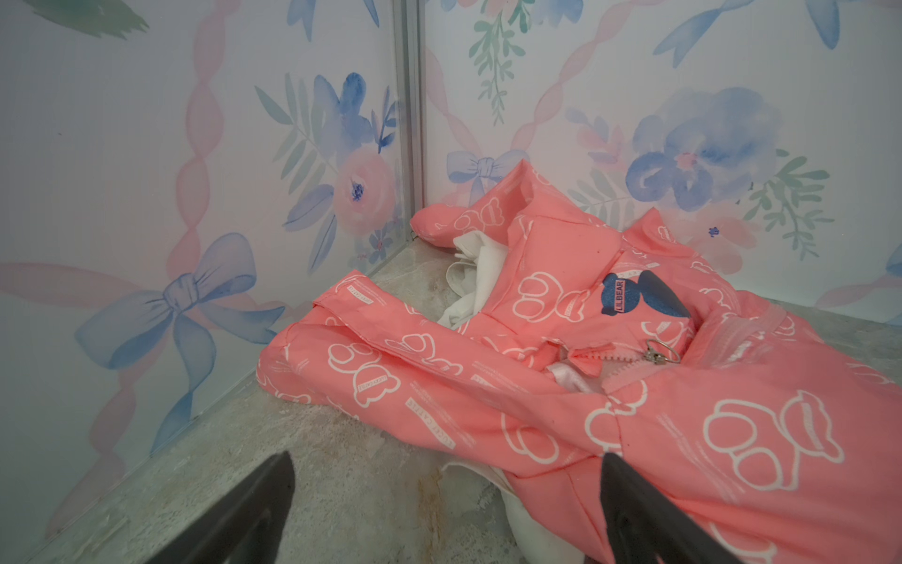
[request] how far is the cloth at pixel (759, 429) in front of gripper along the direction its pointing
Tell me briefly.
[reply] That'd be 1.7 inches.
[request] Need the left-right offset of the cloth at pixel (759, 429) wrt the fingertips. Tell me briefly.
[reply] Roughly 6.0 inches to the right for the cloth at pixel (759, 429).
